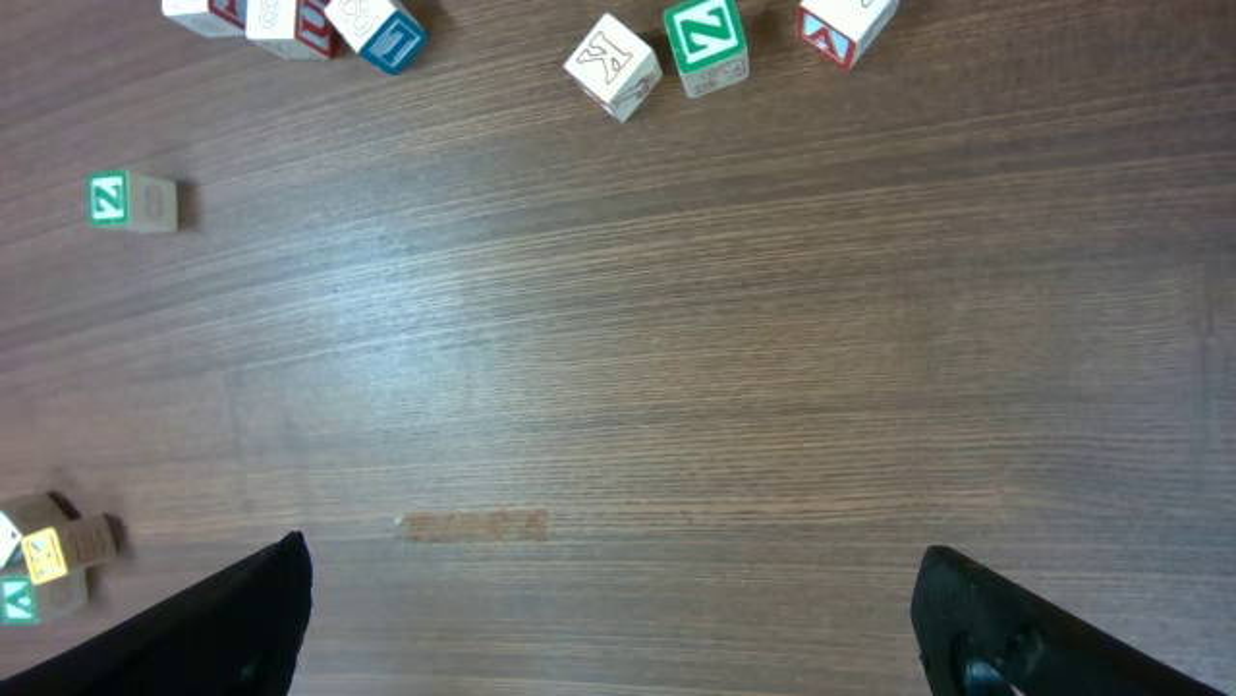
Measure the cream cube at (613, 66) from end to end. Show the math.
Real size: about 3.6 cm
Endpoints: (584, 41), (646, 94)
Size in the image = sqrt((646 - 584)^2 + (94 - 41)^2) = 82 px
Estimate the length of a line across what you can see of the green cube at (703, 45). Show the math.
Real size: about 2.9 cm
Endpoints: (675, 53), (744, 34)
Size in the image = sqrt((744 - 675)^2 + (53 - 34)^2) = 72 px
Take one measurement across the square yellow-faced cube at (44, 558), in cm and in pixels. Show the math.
Real size: about 3.0 cm
Endpoints: (36, 532), (51, 580)
Size in the image = sqrt((51 - 36)^2 + (580 - 532)^2) = 50 px
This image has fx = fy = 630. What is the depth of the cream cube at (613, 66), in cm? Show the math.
Depth = focal length * real size / size in the image = 630 * 3.6 / 82 = 27.7 cm
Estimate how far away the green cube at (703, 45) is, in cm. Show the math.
Depth = focal length * real size / size in the image = 630 * 2.9 / 72 = 25.4 cm
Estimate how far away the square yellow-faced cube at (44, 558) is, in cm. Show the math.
Depth = focal length * real size / size in the image = 630 * 3.0 / 50 = 37.8 cm
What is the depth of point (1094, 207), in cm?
25.8
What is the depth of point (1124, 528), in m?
0.26
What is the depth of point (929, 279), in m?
0.27
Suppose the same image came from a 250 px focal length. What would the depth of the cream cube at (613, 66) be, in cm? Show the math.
Depth = focal length * real size / size in the image = 250 * 3.6 / 82 = 11.0 cm
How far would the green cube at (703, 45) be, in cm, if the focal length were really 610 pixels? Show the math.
Depth = focal length * real size / size in the image = 610 * 2.9 / 72 = 24.6 cm
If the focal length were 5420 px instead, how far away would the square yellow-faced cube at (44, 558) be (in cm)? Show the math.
Depth = focal length * real size / size in the image = 5420 * 3.0 / 50 = 325.2 cm
